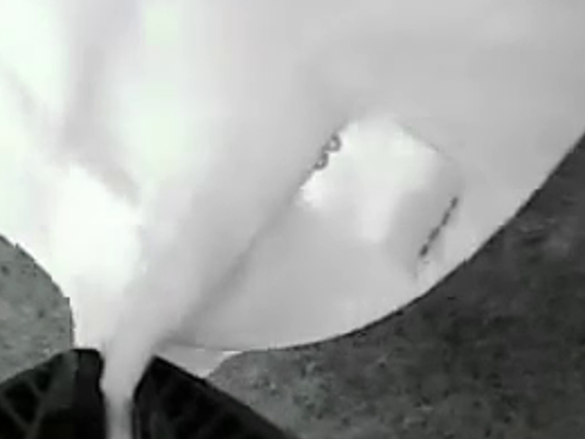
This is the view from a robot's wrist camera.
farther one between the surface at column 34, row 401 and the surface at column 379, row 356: The surface at column 379, row 356.
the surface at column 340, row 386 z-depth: 0.20 metres.
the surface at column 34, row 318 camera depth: 0.19 metres.
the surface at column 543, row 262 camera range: 0.19 metres.
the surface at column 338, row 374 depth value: 0.20 metres.
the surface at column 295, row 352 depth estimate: 0.20 metres.
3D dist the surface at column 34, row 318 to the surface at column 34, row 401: 0.07 metres.
